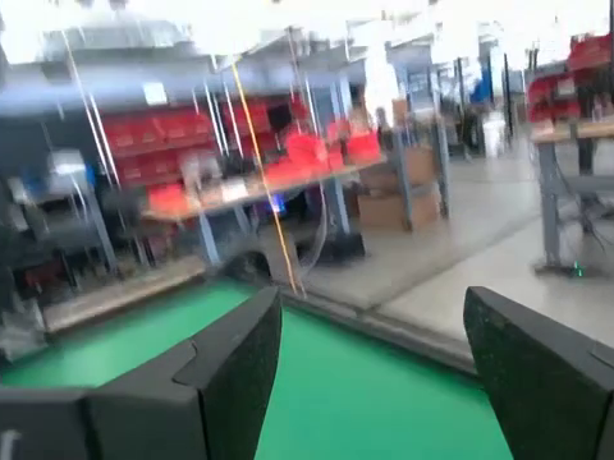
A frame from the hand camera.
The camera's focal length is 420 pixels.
Q: Can you tell how far the spot at pixel x=221, y=367 is from the camera (metres)?
A: 0.07 meters
Q: I'm wondering how far the spot at pixel x=610, y=133 is from the spot at pixel x=95, y=100. Report lengths in metres.
A: 4.08 meters
Q: I need the depth offset of the spot at pixel x=241, y=27 relative to the spot at pixel x=610, y=133, please. Report lengths in metres.
A: 2.21 meters
Q: Which is farther away in this picture, the spot at pixel x=407, y=245 or the spot at pixel x=28, y=412?
A: the spot at pixel x=407, y=245
Q: Find the distance between the spot at pixel x=95, y=100 and the camera. Report lengths in metres.
A: 3.94 meters
Q: Guess how far the spot at pixel x=46, y=123 is from the lens. Report lengths in metres.
A: 3.81 meters
Q: Q: distance between the spot at pixel x=46, y=123 and the spot at pixel x=221, y=367 (metres)?
A: 4.51 meters
